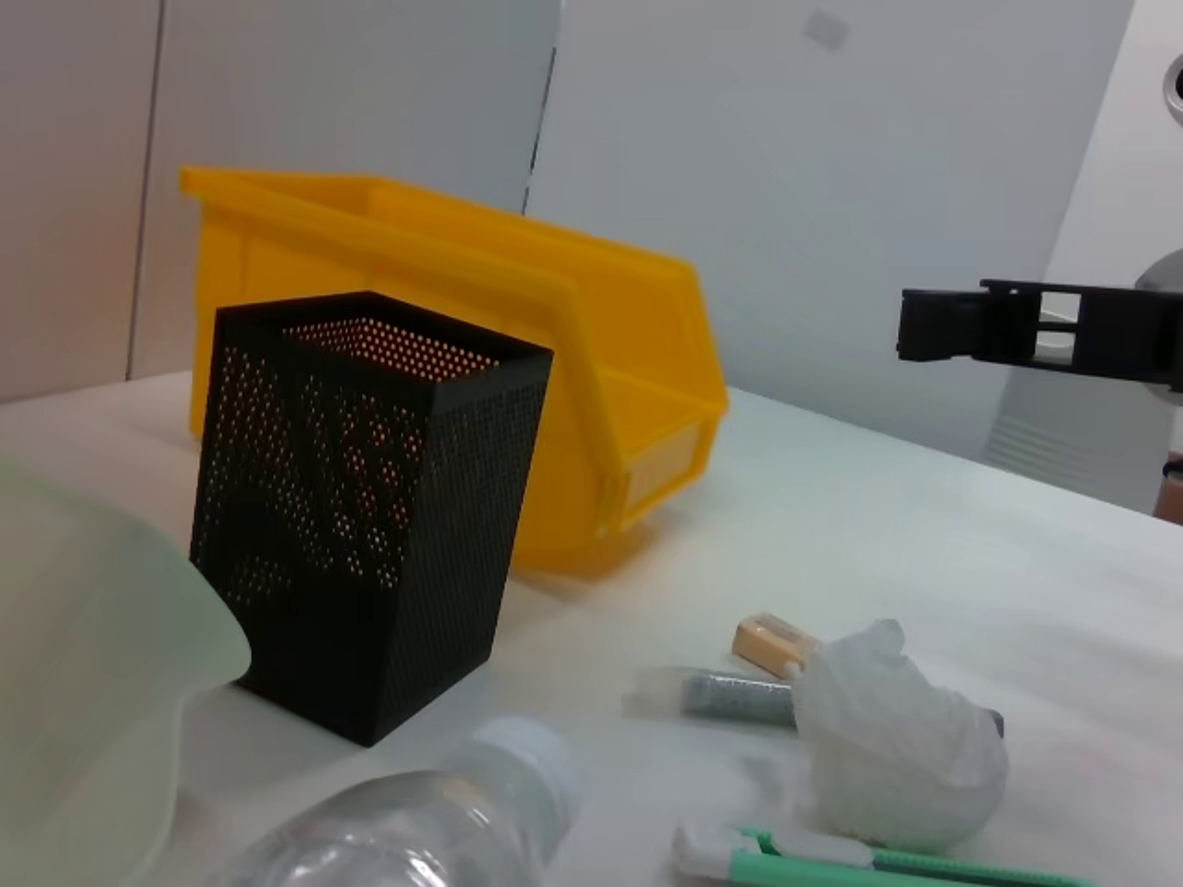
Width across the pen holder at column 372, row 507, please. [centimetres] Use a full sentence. For the pen holder at column 372, row 507, the width is 9.7cm.
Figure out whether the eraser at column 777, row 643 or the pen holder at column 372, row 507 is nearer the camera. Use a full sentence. Checking the pen holder at column 372, row 507 against the eraser at column 777, row 643, the one with less depth is the pen holder.
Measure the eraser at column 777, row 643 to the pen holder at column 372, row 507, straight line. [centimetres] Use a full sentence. Taking depth into account, the eraser at column 777, row 643 and the pen holder at column 372, row 507 are 17.5cm apart.
